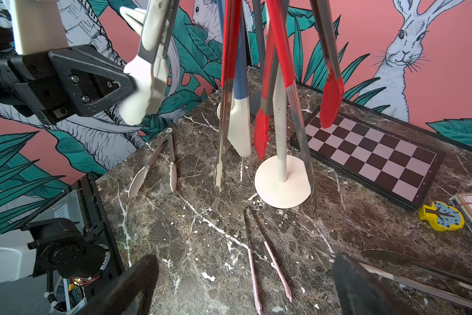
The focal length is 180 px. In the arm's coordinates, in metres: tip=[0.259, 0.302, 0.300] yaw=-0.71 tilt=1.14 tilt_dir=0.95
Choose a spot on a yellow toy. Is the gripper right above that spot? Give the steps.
Yellow toy: pixel (444, 218)
Going straight down, the gripper lands at: (272, 298)
Gap right in the image ≈ 0.319 m
Gap up in the image ≈ 0.108 m
Image right, in the arm's axes = (cos(yaw), sin(yaw)) = (cos(-0.71), sin(-0.71)) = (0.758, -0.652)
Image up, in the arm's axes = (-sin(yaw), cos(yaw)) = (0.652, 0.758)
Move = gap right × image right + gap up × image up = 0.319 × (0.758, -0.652) + 0.108 × (0.652, 0.758) = (0.312, -0.126) m
Goal = tip + move = (0.259, 0.302) + (0.312, -0.126) = (0.571, 0.176) m
Length of the move = √(0.312² + (-0.126)²) = 0.336 m
Lined up (within 0.02 m)? 0.336 ≥ 0.02, so no
